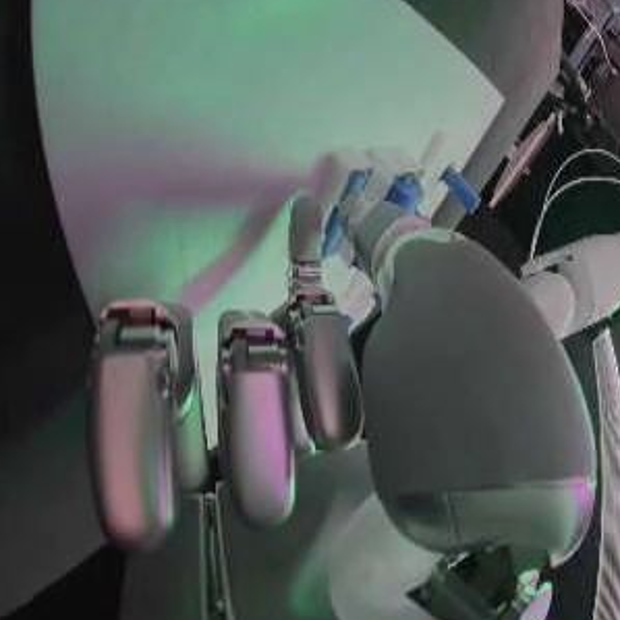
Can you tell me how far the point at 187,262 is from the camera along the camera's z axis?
0.110m

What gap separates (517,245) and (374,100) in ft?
9.647

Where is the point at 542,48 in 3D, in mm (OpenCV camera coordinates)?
(292, -274, 211)

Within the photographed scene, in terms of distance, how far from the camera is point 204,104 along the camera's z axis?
0.071m

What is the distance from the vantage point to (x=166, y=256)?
0.100m

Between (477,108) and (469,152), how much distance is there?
0.075 meters

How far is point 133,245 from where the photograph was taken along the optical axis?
0.281 feet

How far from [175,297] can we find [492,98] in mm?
314

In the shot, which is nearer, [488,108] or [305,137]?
[305,137]

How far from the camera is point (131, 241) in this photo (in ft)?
0.275

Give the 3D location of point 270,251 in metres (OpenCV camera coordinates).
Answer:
(-0.021, -0.024, 0.147)

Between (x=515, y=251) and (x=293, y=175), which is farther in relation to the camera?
(x=515, y=251)

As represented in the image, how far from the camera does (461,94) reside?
0.164 metres

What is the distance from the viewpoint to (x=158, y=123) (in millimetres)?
65

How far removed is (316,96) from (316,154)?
25 mm

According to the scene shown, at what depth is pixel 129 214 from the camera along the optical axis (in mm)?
77

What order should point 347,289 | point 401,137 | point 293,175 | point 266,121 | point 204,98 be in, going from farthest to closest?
point 347,289 > point 401,137 > point 293,175 > point 266,121 > point 204,98

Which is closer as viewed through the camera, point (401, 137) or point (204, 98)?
point (204, 98)

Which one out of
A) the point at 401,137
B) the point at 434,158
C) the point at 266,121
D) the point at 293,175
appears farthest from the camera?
the point at 434,158

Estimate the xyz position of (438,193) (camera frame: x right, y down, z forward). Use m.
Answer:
(0.151, -0.111, 0.295)

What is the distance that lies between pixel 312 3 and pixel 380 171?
83mm

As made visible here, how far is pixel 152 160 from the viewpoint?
0.072m

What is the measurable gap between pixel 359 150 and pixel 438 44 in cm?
6.7
